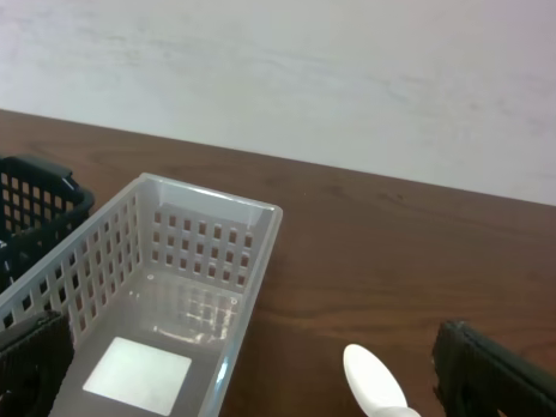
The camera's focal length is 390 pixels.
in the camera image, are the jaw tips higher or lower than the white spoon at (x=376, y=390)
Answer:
In the camera image, the jaw tips appear higher than the white spoon at (x=376, y=390).
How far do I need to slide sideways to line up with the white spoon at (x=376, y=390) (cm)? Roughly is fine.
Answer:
9 cm right or so.
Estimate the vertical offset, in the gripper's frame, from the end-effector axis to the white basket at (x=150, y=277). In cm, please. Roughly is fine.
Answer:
The gripper should go 13 cm down.
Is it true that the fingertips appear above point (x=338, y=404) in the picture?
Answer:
Yes.
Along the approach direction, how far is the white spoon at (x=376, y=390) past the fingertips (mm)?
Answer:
Estimated 125 mm.
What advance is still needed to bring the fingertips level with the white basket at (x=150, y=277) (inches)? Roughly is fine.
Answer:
9 in or so.
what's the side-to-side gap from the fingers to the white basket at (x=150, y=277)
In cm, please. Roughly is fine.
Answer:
Roughly 9 cm left.
